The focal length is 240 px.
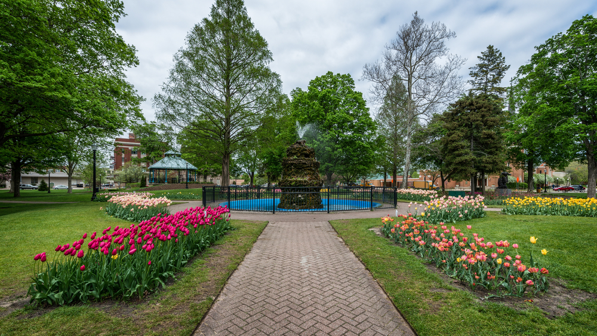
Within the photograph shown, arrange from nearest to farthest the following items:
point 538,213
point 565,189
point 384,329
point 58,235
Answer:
point 384,329, point 58,235, point 538,213, point 565,189

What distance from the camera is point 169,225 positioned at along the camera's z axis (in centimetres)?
451

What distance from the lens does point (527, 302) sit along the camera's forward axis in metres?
3.08

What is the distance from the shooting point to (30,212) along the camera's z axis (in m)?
10.9

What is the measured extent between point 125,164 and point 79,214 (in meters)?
47.2

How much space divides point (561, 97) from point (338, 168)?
18.6 meters

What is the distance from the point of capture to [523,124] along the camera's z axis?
20094 mm

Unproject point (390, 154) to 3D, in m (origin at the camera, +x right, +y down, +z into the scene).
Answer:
(12.84, -1.88, 33.41)

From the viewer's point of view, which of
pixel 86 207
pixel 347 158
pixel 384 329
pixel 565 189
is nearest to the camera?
pixel 384 329

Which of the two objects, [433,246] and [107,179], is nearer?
[433,246]

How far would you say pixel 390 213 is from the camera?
448 inches

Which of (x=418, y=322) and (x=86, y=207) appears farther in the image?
(x=86, y=207)

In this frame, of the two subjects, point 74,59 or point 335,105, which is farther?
point 335,105

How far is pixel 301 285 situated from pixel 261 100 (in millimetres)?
16734

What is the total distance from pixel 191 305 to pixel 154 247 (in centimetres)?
148

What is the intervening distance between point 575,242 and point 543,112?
57.8ft

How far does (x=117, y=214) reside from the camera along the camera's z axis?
9.35 meters

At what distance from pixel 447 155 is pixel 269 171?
19.6m

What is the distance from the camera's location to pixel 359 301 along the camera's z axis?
3240 millimetres

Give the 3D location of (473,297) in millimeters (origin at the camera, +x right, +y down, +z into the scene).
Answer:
(2394, 1766, 3258)

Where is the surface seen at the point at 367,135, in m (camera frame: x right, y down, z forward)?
(7.60, -3.59, 26.28)

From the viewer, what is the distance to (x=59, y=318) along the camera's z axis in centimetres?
266

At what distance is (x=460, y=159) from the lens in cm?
1959
